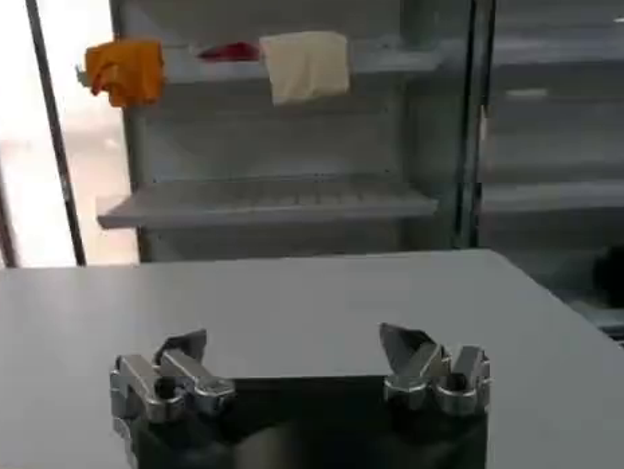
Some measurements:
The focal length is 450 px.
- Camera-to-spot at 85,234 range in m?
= 1.786
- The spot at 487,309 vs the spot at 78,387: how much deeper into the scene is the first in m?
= 0.122
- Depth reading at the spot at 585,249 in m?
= 1.586
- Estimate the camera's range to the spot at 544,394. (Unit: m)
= 0.348
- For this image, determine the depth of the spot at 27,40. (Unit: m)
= 1.592
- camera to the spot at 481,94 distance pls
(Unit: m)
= 1.019
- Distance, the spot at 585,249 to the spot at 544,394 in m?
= 1.458
